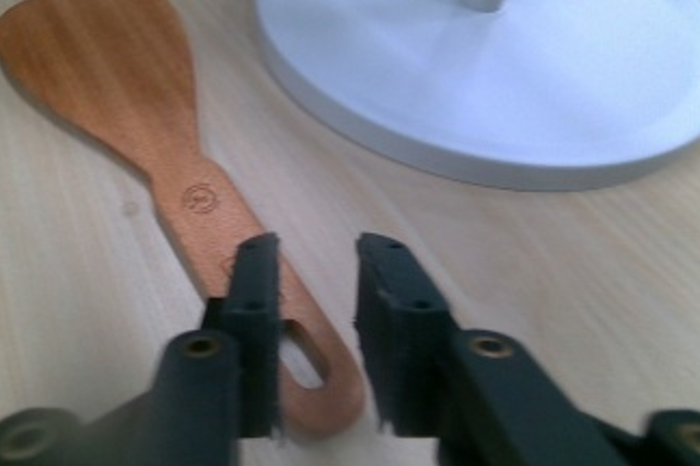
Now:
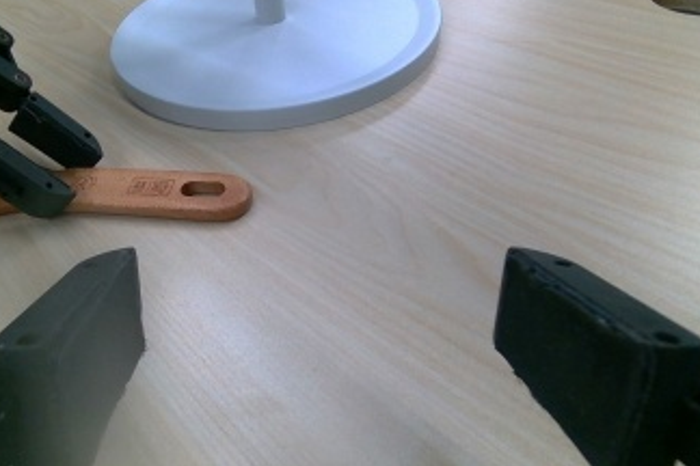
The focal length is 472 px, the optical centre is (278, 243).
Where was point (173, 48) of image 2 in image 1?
[342, 10]
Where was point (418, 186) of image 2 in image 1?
[681, 357]
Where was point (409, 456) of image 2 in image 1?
out of view
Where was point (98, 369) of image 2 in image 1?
on the gripper
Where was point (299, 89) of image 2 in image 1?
[519, 135]
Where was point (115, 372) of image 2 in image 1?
on the gripper
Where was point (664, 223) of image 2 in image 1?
out of view
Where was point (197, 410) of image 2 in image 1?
out of view
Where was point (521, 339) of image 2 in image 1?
on the gripper
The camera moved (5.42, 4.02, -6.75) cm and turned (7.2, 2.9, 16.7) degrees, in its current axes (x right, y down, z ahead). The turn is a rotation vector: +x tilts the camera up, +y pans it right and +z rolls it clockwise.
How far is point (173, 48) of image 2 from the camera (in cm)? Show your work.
In image 1: (342, 10)
Lens distortion: small
With the camera's turn undone = (342, 10) rotated by (-7.2, -2.9, -16.7) degrees = (258, 75)
Parallax in x = 258 - 173 = 85 px
Pixels from centre = 258 - 278 = -20 px
Depth = (focal length · move right - pixels from centre · move ahead) / parallax = (472 · 5.42 - (-20) · (-6.75)) / 85 = (2558.24 - 135) / 85 = 2423.24 / 85 = 28.5 cm
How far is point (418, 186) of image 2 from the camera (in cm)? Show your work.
In image 1: (681, 357)
Lens distortion: small
With the camera's turn undone = (681, 357) rotated by (-7.2, -2.9, -16.7) degrees = (673, 298)
Parallax in x = 673 - 418 = 255 px
Pixels from centre = 673 - 278 = 395 px
Depth = (focal length · move right - pixels from centre · move ahead) / parallax = (472 · 5.42 - 395 · (-6.75)) / 255 = (2558.24 - (-2666.25)) / 255 = 5224.49 / 255 = 20.5 cm
